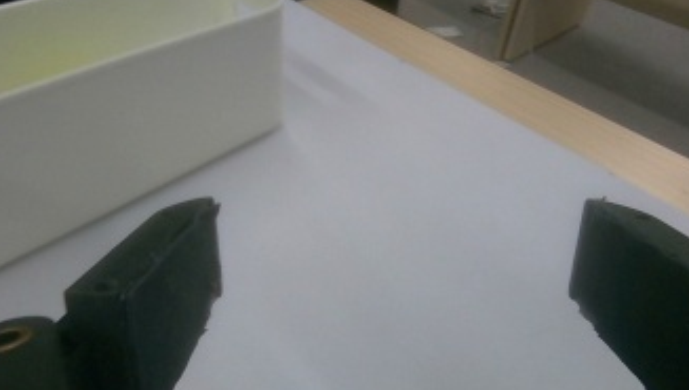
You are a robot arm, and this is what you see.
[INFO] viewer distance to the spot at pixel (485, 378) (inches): 8.6
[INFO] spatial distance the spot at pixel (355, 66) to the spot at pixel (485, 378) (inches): 11.2
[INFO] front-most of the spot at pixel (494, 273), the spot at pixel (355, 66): spot at pixel (494, 273)
